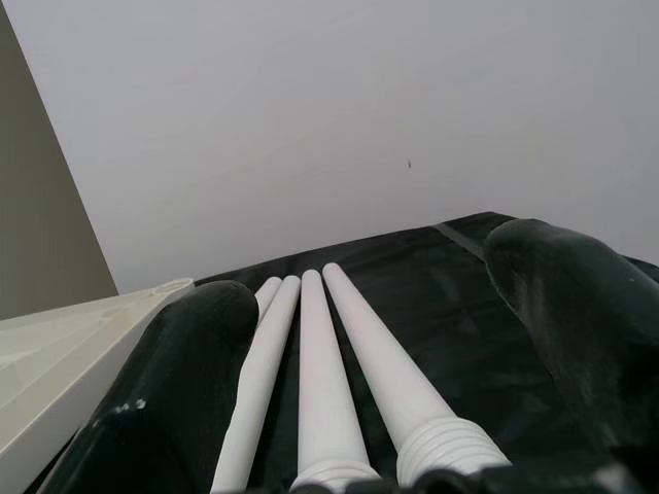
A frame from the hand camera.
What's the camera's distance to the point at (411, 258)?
It's about 0.542 m away.

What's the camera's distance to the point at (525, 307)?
It's about 0.085 m away.

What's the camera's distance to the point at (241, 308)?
It's about 0.090 m away.

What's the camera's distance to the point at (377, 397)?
It's about 0.221 m away.

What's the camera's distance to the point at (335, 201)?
It's about 0.648 m away.

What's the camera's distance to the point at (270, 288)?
It's about 0.469 m away.

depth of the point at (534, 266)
Approximately 0.079 m.

